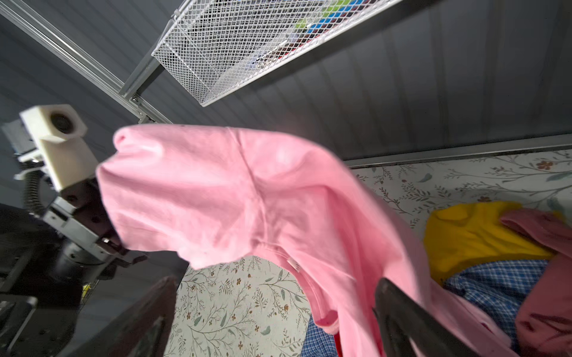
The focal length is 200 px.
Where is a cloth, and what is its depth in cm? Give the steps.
Position in the image: (219, 195)
Edge pixels: (114, 142), (486, 329)
Size in pixels = sqrt((486 - 114)**2 + (329 - 142)**2) = 416 px
Actual size ~ 40.2 cm
Depth = focal length * actual size / size in pixels = 200 * 40.2 / 416 = 19.3 cm
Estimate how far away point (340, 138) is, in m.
0.521
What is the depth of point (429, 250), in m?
0.300
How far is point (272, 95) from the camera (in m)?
0.477
